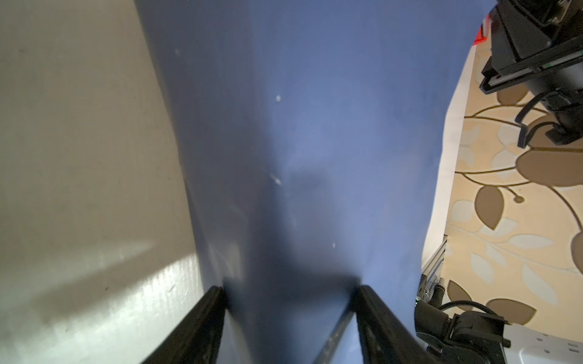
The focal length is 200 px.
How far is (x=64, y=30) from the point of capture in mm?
71

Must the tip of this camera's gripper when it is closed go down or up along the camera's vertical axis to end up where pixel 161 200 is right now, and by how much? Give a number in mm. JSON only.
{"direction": "up", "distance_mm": 42}

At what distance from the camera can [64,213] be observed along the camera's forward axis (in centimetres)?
7.8

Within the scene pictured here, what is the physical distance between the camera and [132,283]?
0.098 meters

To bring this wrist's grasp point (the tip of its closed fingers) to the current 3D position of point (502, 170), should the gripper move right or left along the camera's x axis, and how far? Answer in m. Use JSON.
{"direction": "right", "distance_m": 0.540}

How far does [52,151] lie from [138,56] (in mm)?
46

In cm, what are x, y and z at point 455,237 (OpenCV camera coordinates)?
(49.6, 15.8, 61.0)

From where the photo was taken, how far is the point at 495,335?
12.54 inches

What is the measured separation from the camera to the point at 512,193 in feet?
1.677

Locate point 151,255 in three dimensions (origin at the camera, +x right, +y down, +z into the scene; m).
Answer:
(-0.070, 0.034, 0.101)

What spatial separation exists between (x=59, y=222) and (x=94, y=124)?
38 mm

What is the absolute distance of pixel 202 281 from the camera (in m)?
0.121

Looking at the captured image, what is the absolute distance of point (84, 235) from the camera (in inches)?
3.28

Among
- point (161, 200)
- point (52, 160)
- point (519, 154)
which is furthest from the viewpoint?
point (519, 154)

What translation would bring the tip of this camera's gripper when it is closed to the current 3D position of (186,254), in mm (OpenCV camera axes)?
(-57, -13, 18)

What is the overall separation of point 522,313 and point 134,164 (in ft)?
2.867

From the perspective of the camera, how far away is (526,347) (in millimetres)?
296

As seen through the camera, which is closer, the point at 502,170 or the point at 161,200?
the point at 161,200

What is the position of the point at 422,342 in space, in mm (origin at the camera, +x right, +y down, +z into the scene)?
(255, 292, 392)

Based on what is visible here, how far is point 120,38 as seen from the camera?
80mm

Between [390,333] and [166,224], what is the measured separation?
10.6 cm

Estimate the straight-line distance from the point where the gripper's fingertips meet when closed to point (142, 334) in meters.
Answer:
0.080

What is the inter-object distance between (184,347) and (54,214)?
6.9 centimetres

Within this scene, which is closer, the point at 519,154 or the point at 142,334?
the point at 142,334

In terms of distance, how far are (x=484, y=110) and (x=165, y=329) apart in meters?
0.745

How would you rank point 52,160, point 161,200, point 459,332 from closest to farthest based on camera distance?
point 52,160 < point 161,200 < point 459,332

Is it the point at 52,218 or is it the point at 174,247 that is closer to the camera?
the point at 52,218
